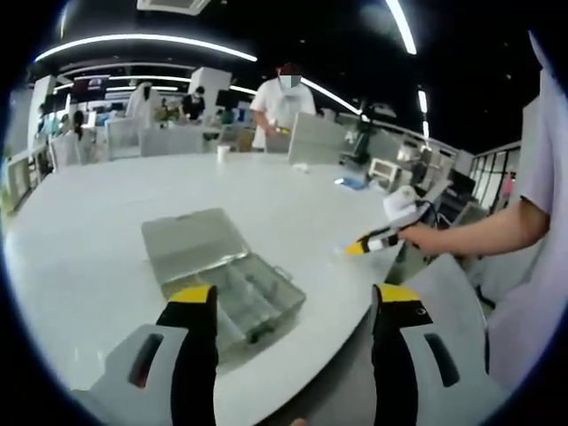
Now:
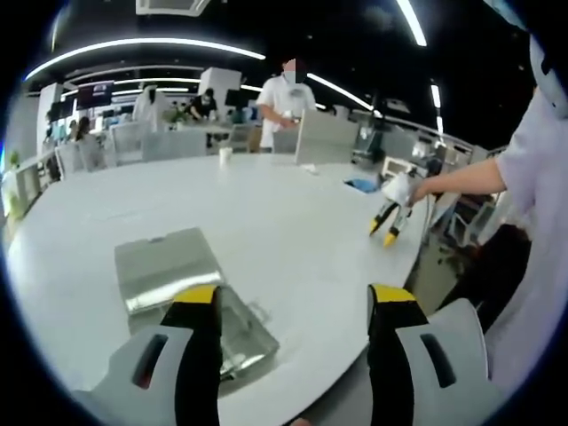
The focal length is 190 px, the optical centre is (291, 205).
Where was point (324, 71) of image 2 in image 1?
[314, 75]
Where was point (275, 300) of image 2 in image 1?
[289, 270]
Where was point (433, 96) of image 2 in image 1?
[420, 101]
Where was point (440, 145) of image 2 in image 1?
[426, 149]
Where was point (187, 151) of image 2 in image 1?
[184, 148]
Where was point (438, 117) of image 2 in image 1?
[425, 122]
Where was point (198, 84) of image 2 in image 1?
[188, 84]
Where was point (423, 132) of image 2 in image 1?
[409, 136]
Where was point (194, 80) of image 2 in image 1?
[185, 79]
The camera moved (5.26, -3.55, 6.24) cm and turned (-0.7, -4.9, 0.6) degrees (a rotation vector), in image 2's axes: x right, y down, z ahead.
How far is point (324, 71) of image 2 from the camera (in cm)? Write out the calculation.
Same point in image 1: (314, 75)
Lens distortion: too large to triangulate
Depth ≈ 384.9 cm
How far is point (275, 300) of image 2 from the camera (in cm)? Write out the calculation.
Same point in image 1: (289, 270)
Lens distortion: too large to triangulate
Depth ≈ 27.8 cm
